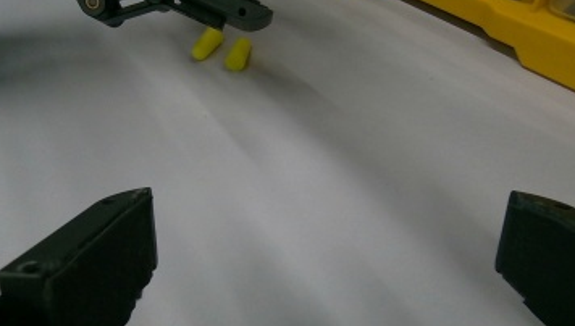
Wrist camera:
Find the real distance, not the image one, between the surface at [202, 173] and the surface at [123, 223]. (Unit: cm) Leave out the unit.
10.6
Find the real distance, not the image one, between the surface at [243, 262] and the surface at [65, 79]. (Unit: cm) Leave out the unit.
20.1
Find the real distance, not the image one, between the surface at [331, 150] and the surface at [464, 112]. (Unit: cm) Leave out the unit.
7.3
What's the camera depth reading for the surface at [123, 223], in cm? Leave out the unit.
7.5
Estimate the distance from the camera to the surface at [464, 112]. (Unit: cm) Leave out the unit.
18.2
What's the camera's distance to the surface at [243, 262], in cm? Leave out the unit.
14.7
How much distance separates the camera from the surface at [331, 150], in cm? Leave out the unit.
17.8
